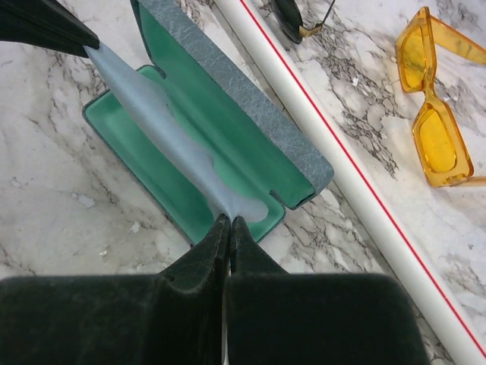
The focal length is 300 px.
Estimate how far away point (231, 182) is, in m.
0.229
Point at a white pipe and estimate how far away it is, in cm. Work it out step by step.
Position in the image: (421, 279)
Edge pixels: (340, 188), (366, 171)
Apparent size = √((366 - 340)² + (188 - 171)²) = 31 px
Actual size ≈ 2.2 cm
Depth = focal length · actual size / apparent size = 300 · 2.2 / 31 = 21.3 cm
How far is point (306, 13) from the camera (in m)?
0.278
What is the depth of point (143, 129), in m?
0.154
